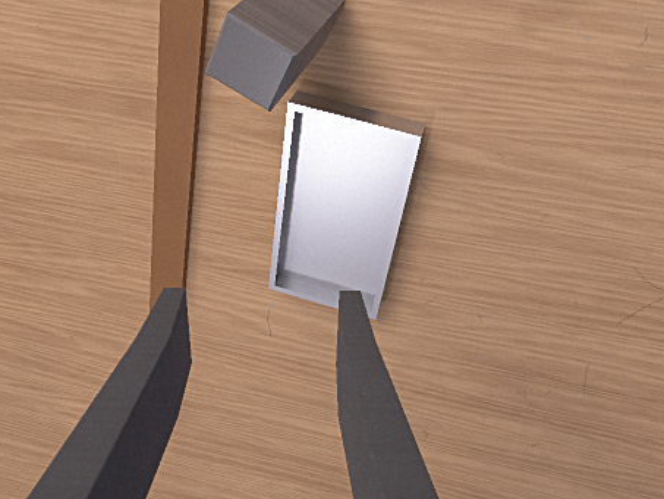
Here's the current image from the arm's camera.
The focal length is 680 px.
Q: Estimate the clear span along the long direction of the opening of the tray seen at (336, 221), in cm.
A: 8
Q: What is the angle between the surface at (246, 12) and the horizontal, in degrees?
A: 90
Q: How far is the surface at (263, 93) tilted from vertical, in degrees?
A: 90
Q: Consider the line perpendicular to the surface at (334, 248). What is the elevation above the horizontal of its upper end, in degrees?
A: 90
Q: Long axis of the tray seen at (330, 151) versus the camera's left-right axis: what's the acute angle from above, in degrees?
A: 82
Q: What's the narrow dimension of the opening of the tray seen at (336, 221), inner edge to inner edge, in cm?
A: 4
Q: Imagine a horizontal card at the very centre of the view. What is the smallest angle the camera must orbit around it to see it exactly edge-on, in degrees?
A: 51
